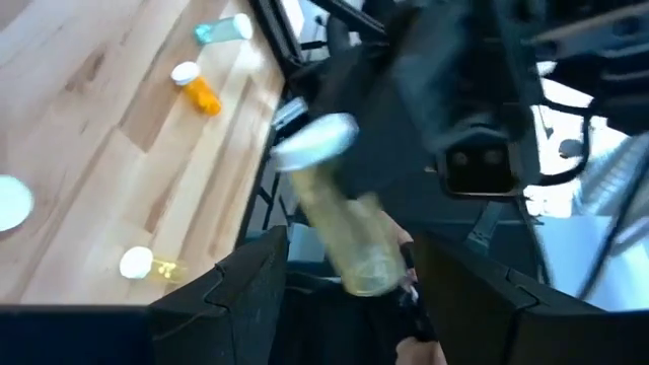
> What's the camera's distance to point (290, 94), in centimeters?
about 63 cm
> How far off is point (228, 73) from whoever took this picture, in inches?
about 17 in
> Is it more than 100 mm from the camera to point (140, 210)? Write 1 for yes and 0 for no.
1
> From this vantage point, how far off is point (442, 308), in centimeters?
about 9 cm
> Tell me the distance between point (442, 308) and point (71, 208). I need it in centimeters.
about 27 cm
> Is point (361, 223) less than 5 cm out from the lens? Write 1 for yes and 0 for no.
0
